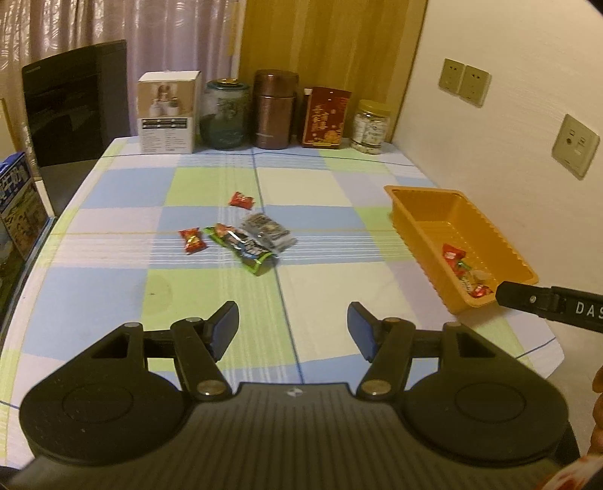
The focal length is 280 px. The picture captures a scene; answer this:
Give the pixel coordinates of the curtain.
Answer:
(113, 38)

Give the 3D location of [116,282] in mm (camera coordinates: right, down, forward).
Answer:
(-234, 59, 318)

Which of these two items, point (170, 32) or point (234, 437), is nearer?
point (234, 437)

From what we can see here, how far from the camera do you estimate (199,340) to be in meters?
0.084

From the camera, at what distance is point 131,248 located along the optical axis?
36.7cm

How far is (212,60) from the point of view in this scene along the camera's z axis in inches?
48.31

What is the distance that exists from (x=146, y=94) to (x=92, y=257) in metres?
0.373

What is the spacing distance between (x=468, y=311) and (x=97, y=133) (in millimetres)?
1022

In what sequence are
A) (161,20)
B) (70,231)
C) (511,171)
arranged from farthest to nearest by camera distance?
(161,20) > (511,171) > (70,231)

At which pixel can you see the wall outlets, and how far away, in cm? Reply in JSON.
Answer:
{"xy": [466, 81], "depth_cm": 50.4}

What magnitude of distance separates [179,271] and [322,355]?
21.2 cm

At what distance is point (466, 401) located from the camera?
0.048 m

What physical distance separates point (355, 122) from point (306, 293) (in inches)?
21.83

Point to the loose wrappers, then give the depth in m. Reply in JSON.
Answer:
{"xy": [249, 241], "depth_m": 0.393}

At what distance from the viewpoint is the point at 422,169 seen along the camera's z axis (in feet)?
2.386

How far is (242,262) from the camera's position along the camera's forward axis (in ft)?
1.261

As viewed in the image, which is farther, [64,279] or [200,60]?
[200,60]

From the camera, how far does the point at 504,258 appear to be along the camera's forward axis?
40.7 cm

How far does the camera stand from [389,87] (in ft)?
2.378

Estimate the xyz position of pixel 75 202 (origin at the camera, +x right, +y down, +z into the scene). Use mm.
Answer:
(-420, -67, 420)
